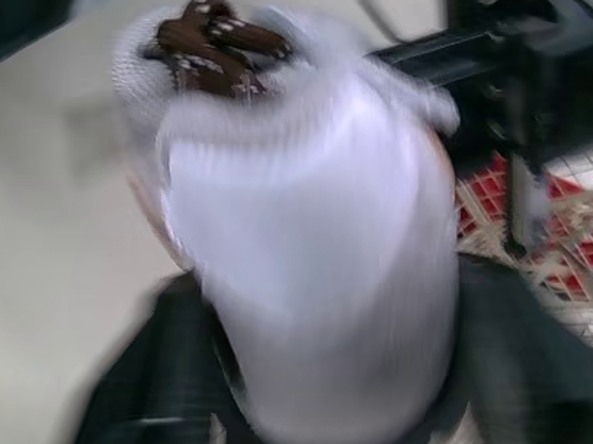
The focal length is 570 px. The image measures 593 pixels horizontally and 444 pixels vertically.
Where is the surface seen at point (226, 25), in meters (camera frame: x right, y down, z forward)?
(-0.012, -0.034, 0.101)

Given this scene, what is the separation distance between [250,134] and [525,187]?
0.125m

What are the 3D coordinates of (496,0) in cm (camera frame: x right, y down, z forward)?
(5.8, -6.5, 17.1)

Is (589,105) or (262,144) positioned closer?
(262,144)

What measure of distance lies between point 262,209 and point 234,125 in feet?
0.037

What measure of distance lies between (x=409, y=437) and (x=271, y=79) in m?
0.061

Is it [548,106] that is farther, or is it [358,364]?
[548,106]

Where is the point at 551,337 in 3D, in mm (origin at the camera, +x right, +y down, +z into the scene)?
(33, 15, 74)

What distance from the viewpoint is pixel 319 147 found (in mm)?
72

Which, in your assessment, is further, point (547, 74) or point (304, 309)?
point (547, 74)

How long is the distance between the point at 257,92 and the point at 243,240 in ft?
0.068

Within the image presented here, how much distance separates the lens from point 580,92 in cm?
15.0

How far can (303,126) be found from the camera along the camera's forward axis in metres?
0.072

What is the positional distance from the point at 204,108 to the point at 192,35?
21 mm

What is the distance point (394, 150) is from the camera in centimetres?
7.9

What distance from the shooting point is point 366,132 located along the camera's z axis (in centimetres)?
7.6

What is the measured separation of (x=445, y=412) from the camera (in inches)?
3.61

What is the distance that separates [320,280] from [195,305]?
0.020m

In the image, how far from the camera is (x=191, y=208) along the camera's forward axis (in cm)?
7.2

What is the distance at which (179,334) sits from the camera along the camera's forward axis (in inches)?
3.11

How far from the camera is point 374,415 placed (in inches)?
3.45
